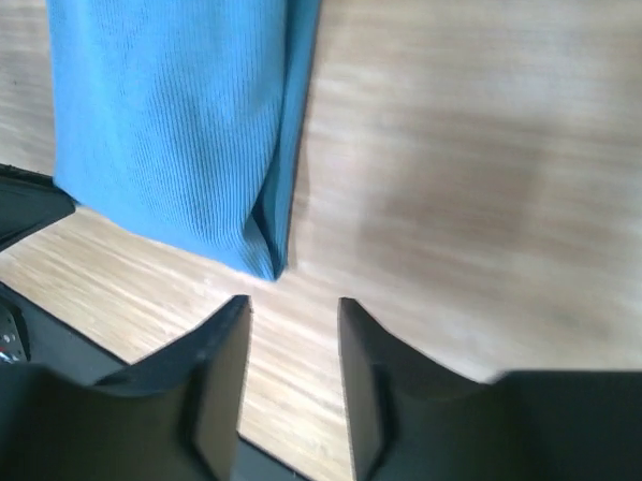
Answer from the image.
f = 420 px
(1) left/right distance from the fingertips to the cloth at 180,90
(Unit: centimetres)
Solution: 4 centimetres left
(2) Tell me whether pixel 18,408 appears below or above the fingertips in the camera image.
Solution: below
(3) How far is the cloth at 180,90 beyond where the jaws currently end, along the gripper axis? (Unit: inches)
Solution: 2 inches
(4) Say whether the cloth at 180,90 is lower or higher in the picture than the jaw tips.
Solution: higher
